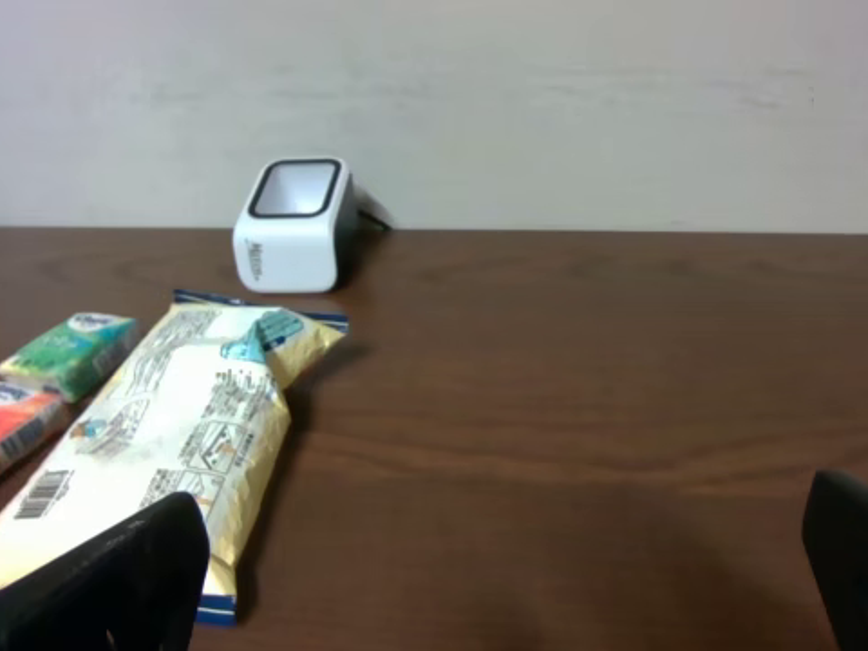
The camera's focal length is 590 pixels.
Prompt: From the wrist camera, does the green packet seen at (73, 355) show up left or right of the gripper?
Response: Left, that's it.

Prompt: What is the projected distance from the fingertips to the green packet seen at (73, 355) along the approach direction? In cm, please.
Response: The green packet seen at (73, 355): 27.0cm.

